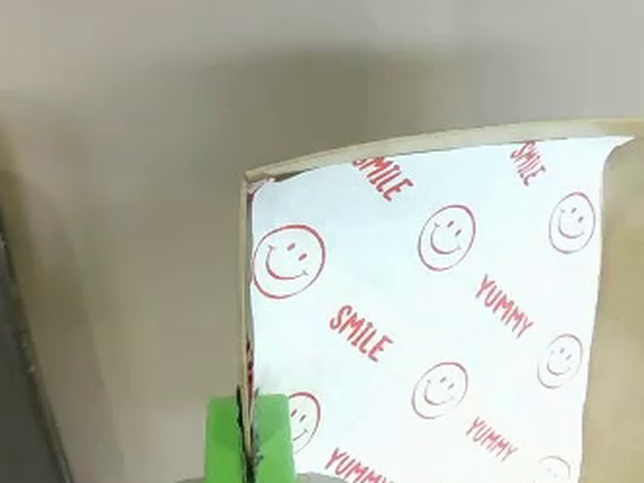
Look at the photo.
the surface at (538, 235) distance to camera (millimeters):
193
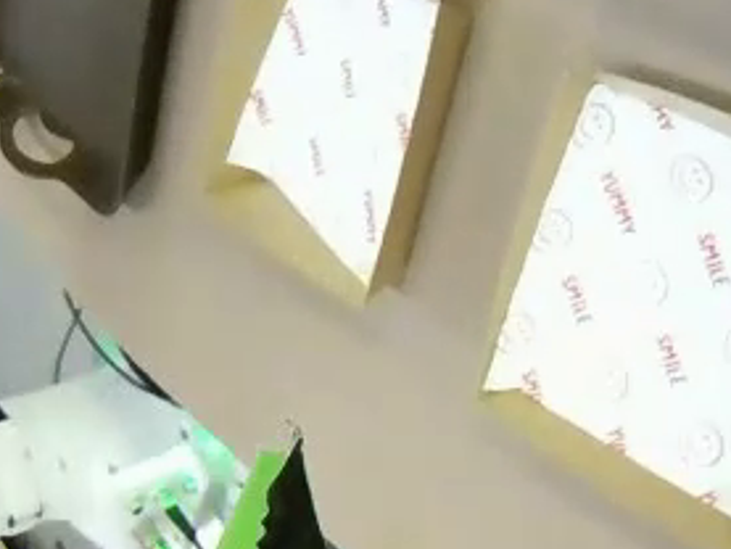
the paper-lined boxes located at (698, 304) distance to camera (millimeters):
333
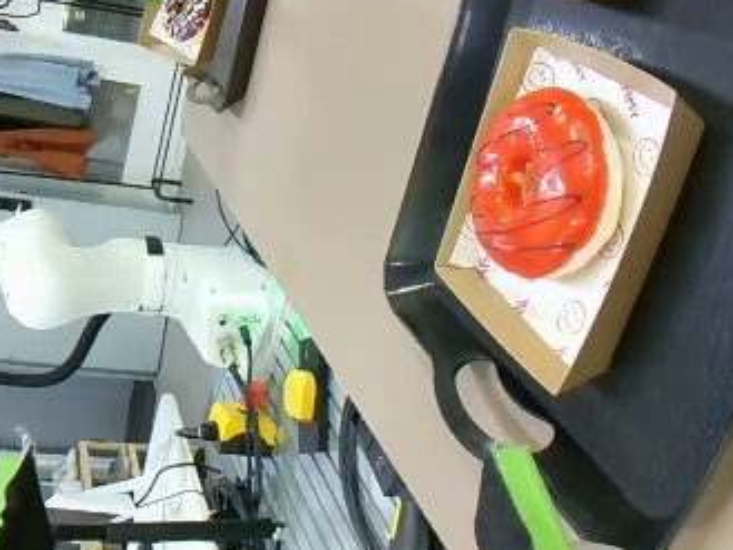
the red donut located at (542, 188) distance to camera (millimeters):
370
